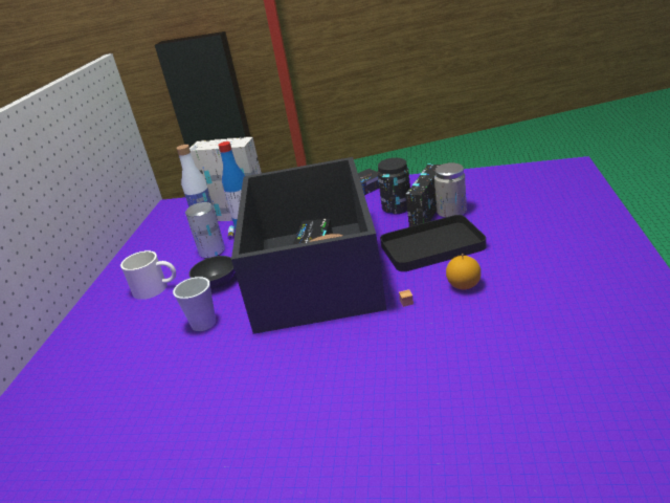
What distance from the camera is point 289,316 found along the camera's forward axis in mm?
1079

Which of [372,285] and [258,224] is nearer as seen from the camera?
[372,285]

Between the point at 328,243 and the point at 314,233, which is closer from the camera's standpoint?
the point at 328,243

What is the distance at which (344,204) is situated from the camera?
1.379 meters

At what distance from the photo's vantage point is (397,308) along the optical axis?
1090mm

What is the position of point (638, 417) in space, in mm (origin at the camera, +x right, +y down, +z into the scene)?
(421, 230, 792)

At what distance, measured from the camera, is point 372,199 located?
151.2cm

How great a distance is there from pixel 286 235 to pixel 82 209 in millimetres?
484

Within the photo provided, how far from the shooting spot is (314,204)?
4.503 ft

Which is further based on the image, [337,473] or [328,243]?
[328,243]

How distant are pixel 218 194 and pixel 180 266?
0.782ft

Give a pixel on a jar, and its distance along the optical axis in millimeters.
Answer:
[450, 190], 1313 millimeters

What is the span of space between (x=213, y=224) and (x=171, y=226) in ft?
0.903

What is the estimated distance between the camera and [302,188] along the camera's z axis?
1.348m

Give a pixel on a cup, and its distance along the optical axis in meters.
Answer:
(197,304), 1.087 meters

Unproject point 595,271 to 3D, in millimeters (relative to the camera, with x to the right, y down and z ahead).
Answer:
(498, 39, 1091)

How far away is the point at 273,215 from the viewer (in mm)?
1377

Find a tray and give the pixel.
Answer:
(432, 242)

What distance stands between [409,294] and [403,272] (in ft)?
0.369

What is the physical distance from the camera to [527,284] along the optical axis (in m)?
1.091
